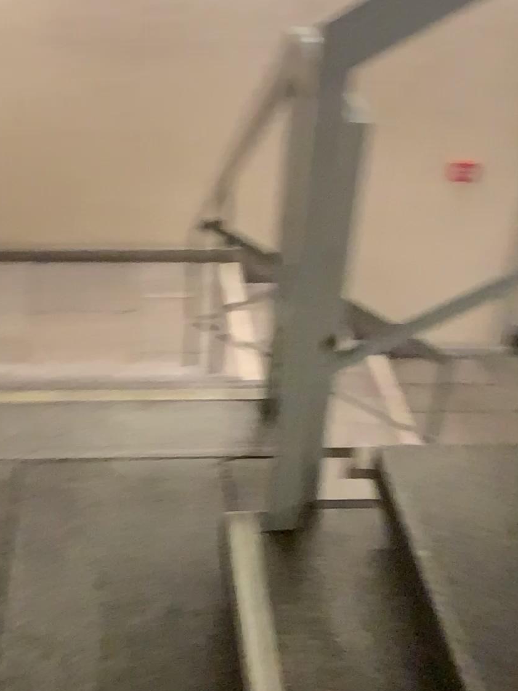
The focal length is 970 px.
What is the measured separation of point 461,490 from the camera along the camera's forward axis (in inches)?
70.2

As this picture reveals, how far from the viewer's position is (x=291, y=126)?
4.94 feet

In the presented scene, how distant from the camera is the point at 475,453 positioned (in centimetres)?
188

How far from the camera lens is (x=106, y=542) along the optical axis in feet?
6.78

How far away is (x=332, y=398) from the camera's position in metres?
1.84

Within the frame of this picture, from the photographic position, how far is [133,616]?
188 centimetres

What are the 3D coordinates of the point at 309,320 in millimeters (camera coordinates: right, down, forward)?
(87, -43, 1713)

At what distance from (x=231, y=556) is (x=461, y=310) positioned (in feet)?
1.99

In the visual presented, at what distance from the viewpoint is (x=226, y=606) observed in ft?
6.12

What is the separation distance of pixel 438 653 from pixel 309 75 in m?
0.89

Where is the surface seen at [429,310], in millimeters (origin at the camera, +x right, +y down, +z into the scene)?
(292, -58, 1708)

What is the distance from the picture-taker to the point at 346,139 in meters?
1.51

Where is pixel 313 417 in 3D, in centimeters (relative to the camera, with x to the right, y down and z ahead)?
(10, 14, 187)

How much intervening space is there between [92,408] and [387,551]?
3.17 ft

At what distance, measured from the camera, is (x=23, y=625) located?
1843 mm
